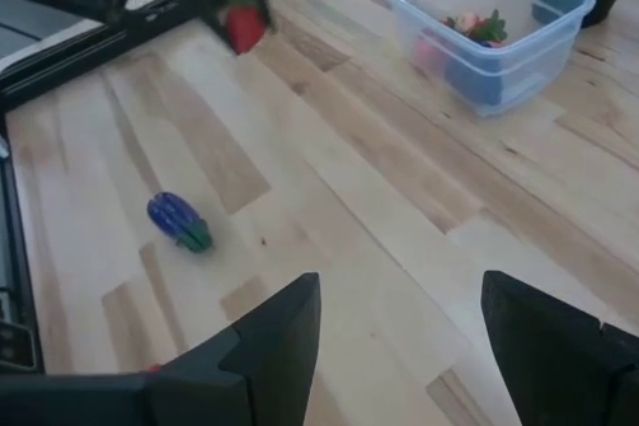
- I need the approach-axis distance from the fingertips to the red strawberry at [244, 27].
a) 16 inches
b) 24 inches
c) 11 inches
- c) 11 inches
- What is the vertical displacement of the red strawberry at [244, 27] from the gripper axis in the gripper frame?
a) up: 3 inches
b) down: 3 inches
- a) up: 3 inches
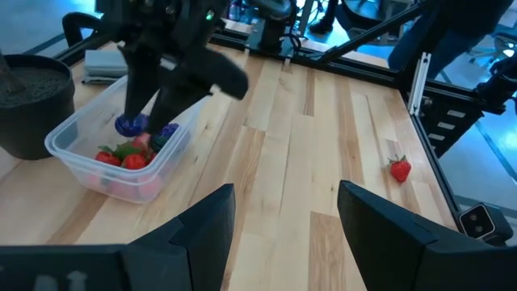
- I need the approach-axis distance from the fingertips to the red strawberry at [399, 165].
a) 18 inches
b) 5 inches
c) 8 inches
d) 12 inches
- d) 12 inches
